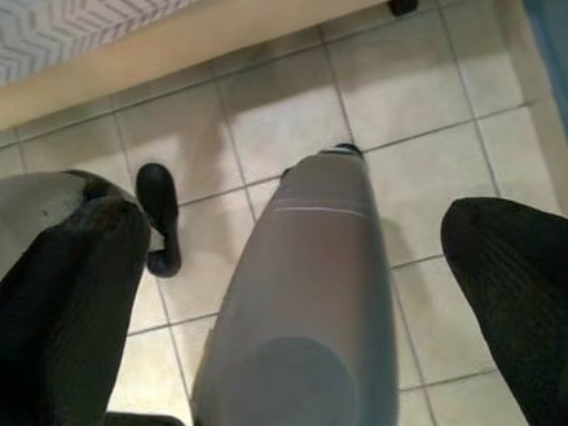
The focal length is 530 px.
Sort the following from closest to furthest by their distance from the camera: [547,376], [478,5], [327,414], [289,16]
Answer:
1. [547,376]
2. [327,414]
3. [289,16]
4. [478,5]

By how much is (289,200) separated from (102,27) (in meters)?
0.371

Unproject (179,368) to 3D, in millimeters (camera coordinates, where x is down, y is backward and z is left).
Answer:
(243, -827, 164)

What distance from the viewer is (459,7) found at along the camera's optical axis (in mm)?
741

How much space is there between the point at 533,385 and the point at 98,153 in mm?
827

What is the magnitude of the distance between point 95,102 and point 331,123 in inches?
14.97

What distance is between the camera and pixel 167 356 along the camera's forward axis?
2.723 feet

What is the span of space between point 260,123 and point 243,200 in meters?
0.118

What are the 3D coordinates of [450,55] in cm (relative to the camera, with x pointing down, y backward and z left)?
(-22.7, -74.5, -24.0)

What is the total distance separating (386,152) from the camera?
761 millimetres

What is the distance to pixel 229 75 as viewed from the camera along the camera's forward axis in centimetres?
78.9

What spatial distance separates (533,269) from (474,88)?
2.407ft

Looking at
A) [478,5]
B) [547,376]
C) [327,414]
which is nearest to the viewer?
[547,376]

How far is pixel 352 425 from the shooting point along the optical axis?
0.592 feet

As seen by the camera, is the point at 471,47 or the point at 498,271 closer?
the point at 498,271

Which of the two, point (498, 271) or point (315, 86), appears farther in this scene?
point (315, 86)

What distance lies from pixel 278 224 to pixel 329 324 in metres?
0.076

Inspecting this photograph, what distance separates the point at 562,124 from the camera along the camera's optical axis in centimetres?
68.8

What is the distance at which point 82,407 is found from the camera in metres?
0.072

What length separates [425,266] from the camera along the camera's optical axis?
0.761m

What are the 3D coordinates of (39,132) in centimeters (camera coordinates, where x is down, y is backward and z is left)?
(-13.1, -83.8, 39.9)

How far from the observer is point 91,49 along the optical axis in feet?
1.866

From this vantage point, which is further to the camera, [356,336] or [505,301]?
[356,336]
